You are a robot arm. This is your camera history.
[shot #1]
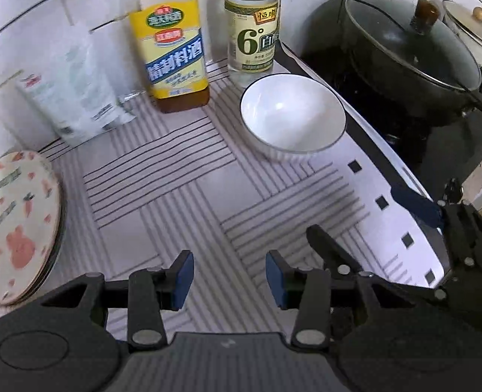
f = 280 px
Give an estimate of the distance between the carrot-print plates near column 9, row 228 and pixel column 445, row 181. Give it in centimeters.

approximately 67.6 centimeters

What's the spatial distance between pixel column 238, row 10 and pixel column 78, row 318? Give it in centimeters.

approximately 32.4 centimeters

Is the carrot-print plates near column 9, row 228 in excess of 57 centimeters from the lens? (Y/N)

N

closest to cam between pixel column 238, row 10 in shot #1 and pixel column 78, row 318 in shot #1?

pixel column 78, row 318 in shot #1

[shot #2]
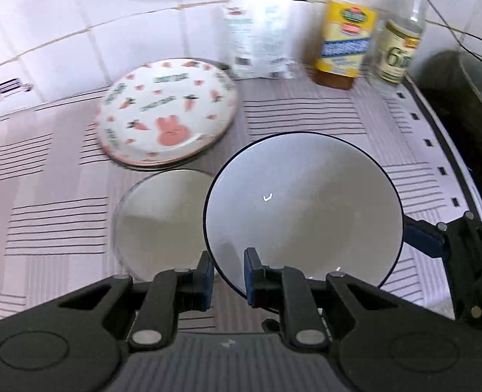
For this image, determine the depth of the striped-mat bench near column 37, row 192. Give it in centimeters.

approximately 34.2 centimeters

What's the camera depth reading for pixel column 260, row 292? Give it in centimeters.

approximately 9.5 centimeters

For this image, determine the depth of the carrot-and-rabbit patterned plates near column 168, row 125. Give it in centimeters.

approximately 36.8 centimeters

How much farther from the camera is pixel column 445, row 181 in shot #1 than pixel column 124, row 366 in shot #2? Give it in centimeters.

34.7 centimeters

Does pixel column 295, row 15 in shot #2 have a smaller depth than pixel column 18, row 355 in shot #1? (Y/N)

N

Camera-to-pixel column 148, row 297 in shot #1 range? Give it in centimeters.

approximately 7.6 centimeters

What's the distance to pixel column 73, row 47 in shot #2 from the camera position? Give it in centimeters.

approximately 35.6 centimeters

